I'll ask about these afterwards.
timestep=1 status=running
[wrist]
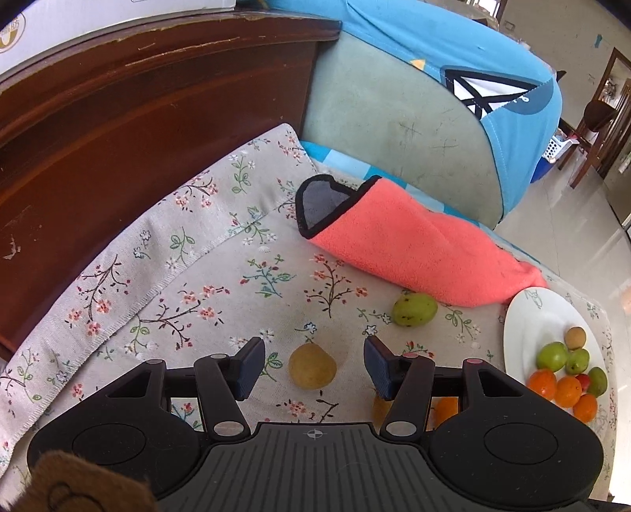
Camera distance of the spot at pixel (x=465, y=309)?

Around 24.8 centimetres

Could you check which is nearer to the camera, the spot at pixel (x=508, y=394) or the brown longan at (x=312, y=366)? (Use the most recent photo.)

The spot at pixel (x=508, y=394)

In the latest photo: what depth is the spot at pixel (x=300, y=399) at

Around 17.7 centimetres

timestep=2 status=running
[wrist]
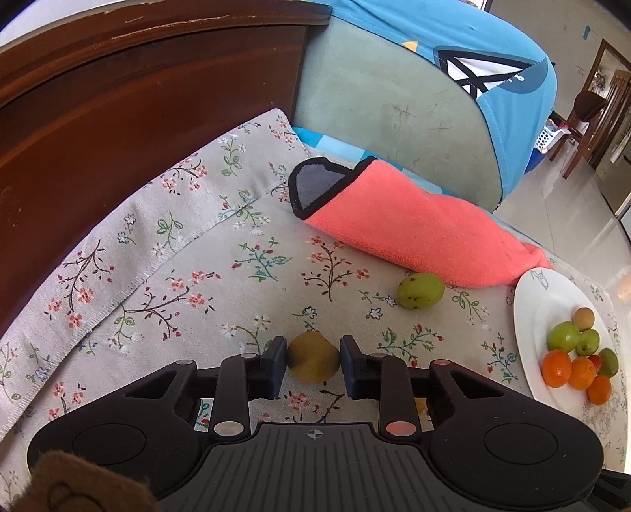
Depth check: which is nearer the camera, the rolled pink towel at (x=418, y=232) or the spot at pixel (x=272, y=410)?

The spot at pixel (x=272, y=410)

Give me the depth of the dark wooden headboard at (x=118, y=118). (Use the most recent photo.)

Around 14.6 centimetres

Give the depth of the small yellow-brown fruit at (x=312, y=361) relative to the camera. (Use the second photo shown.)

Around 14.1 centimetres

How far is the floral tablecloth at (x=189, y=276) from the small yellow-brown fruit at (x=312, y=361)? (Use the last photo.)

Around 11.0 centimetres

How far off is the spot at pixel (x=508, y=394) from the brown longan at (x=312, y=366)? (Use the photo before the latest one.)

Around 12.1 centimetres

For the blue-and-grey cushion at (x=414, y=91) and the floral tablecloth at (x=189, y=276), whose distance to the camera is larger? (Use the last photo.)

The blue-and-grey cushion

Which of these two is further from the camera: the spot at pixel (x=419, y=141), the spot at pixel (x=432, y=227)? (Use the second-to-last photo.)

The spot at pixel (x=419, y=141)

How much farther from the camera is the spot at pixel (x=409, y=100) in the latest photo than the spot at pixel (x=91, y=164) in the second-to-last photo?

15.7 centimetres

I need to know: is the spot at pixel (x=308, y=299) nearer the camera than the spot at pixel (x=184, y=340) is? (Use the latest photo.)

No

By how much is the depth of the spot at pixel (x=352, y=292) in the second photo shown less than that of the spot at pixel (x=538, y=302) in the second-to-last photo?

4.8 centimetres

